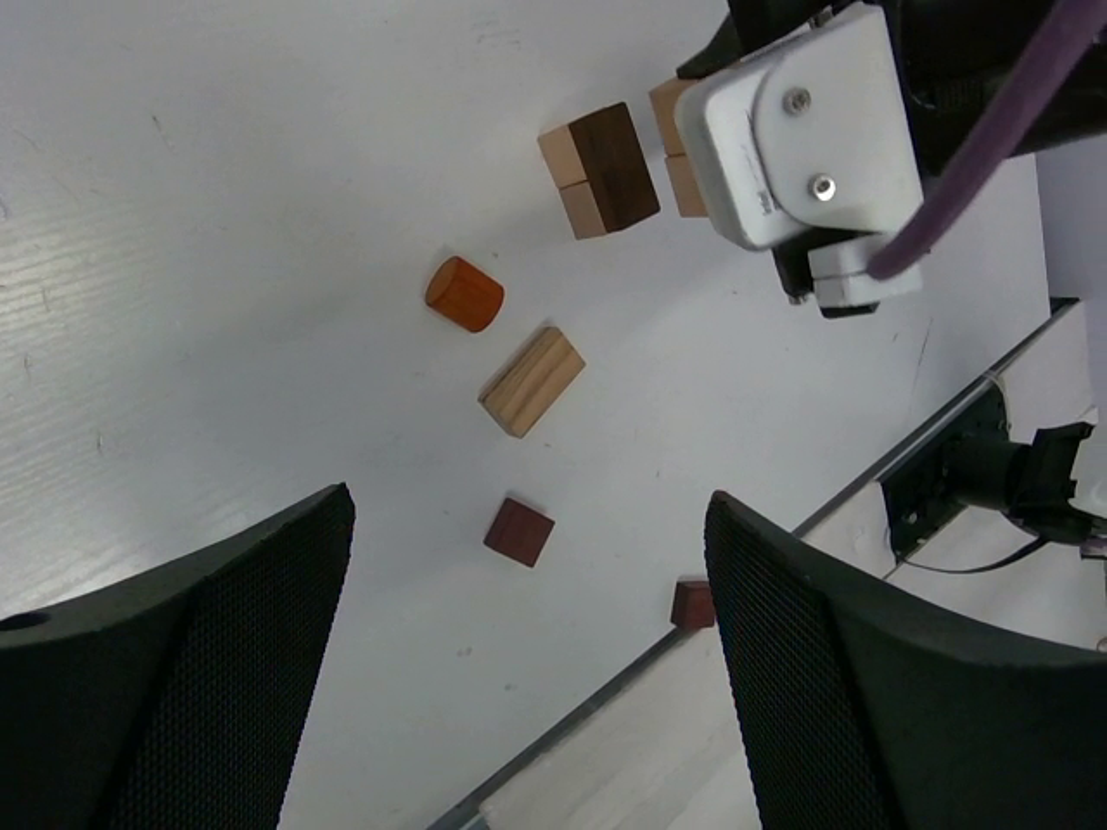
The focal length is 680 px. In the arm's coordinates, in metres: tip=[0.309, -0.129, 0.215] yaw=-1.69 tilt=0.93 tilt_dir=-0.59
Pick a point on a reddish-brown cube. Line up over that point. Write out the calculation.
Reddish-brown cube: at (521, 528)
Going straight down, the gripper lands at: (318, 420)
Error right in the picture ~ 0.108 m
Error up in the picture ~ -0.064 m
Picture right, in the arm's axes = (cos(yaw), sin(yaw)) = (cos(-1.69), sin(-1.69)) = (-0.119, -0.993)
Picture up, in the arm's axes = (-sin(yaw), cos(yaw)) = (0.993, -0.119)
Move = error right * picture right + error up * picture up = 0.108 * (-0.119, -0.993) + (-0.064) * (0.993, -0.119) = (-0.076, -0.100) m
Goal = tip + move = (0.309, -0.129) + (-0.076, -0.100) = (0.233, -0.229) m
Length of the move = sqrt((-0.076)**2 + (-0.100)**2) = 0.126 m
Already lined up (within 0.02 m)? 0.126 >= 0.02, so no
